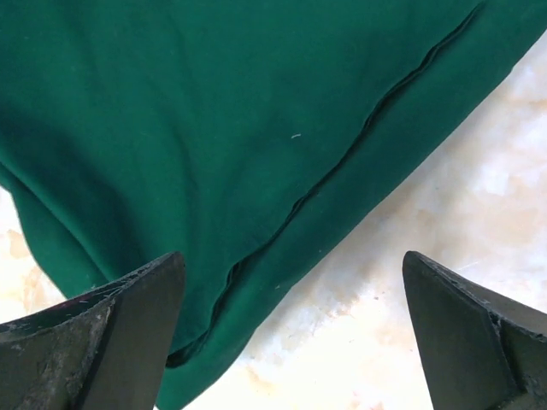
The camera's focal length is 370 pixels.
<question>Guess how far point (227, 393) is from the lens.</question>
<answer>~27 centimetres</answer>
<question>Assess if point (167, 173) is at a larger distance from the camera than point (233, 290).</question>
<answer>yes</answer>
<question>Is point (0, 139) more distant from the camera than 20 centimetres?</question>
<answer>yes</answer>
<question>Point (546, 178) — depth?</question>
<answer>~20 centimetres</answer>
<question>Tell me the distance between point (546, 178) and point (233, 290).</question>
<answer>~19 centimetres</answer>
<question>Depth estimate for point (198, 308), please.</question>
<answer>~21 centimetres</answer>
